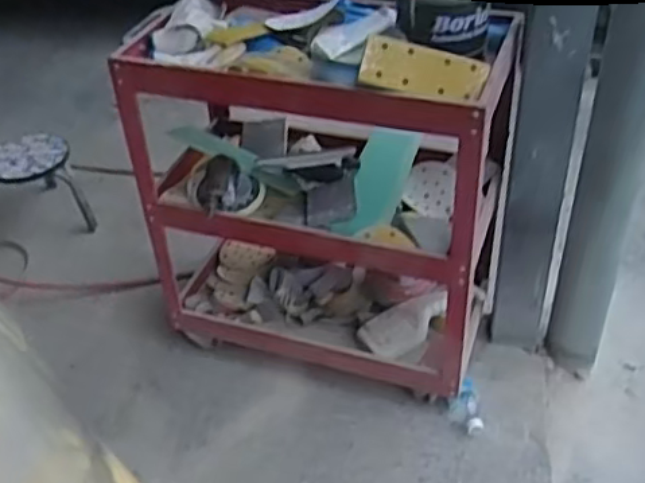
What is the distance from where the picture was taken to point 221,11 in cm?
147.4

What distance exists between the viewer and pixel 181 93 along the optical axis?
4.204 feet

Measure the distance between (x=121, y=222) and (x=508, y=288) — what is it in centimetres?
111.2

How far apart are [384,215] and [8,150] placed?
3.959 ft

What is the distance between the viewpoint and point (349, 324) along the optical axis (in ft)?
5.402

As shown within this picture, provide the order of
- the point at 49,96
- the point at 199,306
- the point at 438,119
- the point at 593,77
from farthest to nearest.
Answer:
the point at 49,96 > the point at 199,306 > the point at 593,77 > the point at 438,119

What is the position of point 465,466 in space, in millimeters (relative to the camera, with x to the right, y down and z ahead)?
(281, 444, 1516)

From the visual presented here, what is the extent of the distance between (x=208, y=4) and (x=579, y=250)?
88.5 centimetres

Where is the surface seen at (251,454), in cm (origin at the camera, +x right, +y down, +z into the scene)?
(-14.7, 43.8, 156.0)

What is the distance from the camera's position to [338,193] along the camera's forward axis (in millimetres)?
1468

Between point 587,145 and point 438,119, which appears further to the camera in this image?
point 587,145

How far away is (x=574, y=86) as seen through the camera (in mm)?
1302

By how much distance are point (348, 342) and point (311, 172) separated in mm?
370

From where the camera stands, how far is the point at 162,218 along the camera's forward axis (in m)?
1.494

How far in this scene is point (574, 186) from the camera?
149.6cm

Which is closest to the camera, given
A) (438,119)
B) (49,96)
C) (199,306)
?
(438,119)

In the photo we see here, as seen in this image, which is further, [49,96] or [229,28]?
[49,96]

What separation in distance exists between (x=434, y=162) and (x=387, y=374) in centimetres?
45.0

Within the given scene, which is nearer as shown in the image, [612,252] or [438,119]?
[438,119]

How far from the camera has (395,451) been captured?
1.550m

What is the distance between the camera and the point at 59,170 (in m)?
2.094

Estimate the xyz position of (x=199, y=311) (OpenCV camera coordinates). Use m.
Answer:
(-0.278, 0.159, 1.715)

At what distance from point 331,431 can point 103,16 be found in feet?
6.195
